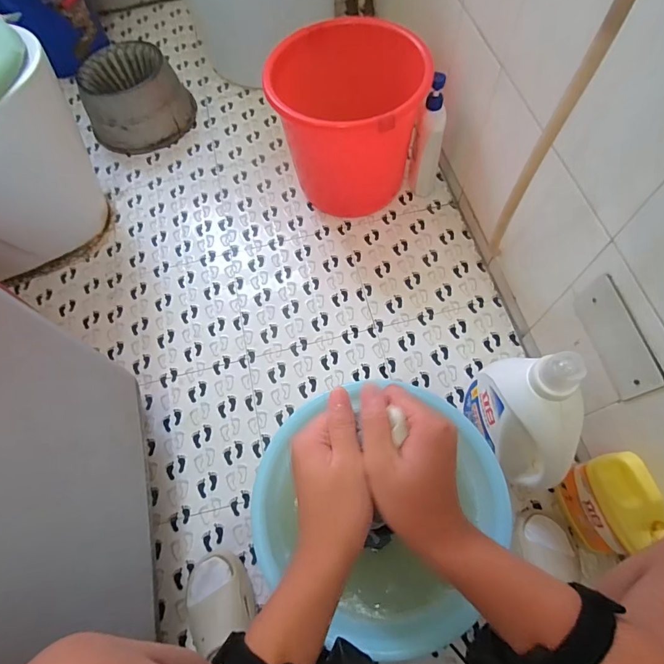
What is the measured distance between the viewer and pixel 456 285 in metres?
0.973

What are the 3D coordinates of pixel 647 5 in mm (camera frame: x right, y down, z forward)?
(332, -342, 436)

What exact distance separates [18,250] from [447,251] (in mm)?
1063

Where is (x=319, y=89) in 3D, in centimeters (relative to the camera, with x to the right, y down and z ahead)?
(-3.0, -57.6, 99.0)

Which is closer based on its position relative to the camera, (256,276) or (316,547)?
(316,547)

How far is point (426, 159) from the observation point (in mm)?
994

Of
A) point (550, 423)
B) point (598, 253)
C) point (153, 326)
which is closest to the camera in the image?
point (550, 423)

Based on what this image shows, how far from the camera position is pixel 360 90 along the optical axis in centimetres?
96.0

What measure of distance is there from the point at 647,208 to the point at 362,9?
1266 mm

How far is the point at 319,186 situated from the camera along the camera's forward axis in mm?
1037

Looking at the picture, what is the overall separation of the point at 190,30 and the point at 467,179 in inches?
45.97

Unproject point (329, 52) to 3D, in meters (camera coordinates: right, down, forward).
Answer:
(-0.005, -0.625, 0.934)

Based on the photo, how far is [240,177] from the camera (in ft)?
3.853

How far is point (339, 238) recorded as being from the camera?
1056 mm

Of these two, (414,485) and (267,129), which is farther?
(267,129)

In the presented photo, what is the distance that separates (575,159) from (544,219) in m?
0.127

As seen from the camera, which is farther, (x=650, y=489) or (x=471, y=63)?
(x=471, y=63)

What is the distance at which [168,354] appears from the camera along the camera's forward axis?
3.112ft

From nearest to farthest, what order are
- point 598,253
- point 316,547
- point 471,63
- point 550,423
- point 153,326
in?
point 316,547 < point 550,423 < point 598,253 < point 471,63 < point 153,326

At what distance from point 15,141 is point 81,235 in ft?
0.896

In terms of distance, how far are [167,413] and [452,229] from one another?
819 millimetres

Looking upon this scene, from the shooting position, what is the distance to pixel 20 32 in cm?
80.1

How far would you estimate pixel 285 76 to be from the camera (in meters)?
0.969
